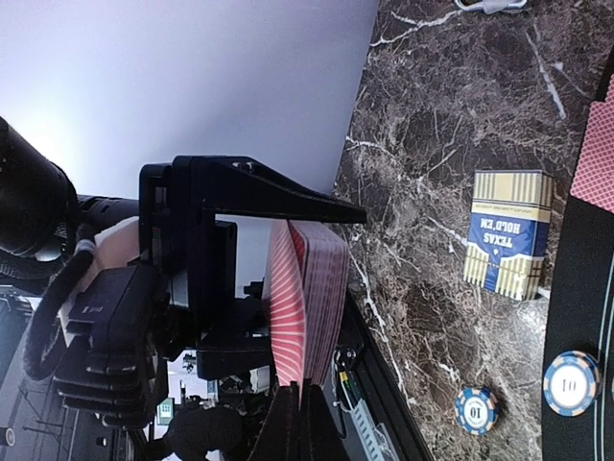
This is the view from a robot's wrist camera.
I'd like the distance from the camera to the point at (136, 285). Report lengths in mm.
About 92 mm
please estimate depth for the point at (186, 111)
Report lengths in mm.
About 500 mm
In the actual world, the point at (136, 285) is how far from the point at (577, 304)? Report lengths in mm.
About 240 mm
